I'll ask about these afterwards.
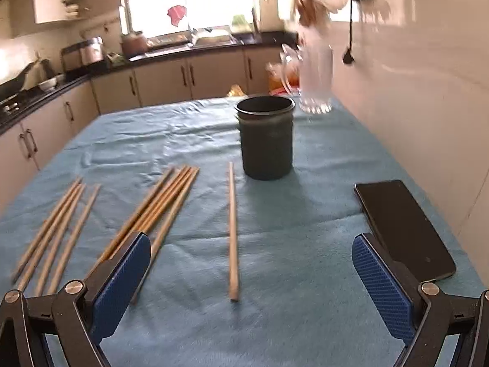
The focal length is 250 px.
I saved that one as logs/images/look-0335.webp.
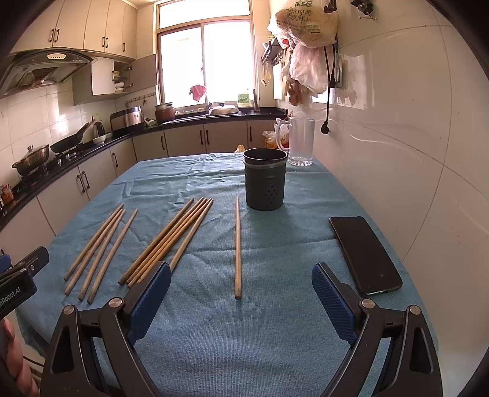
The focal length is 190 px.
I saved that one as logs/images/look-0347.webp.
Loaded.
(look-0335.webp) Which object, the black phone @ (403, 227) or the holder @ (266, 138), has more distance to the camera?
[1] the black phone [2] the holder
2

